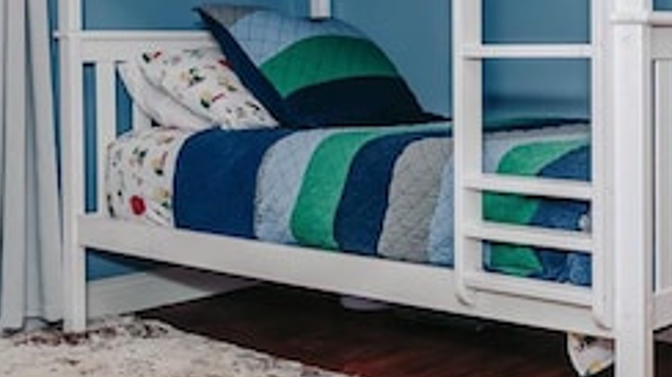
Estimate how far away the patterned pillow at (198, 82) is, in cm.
341.6
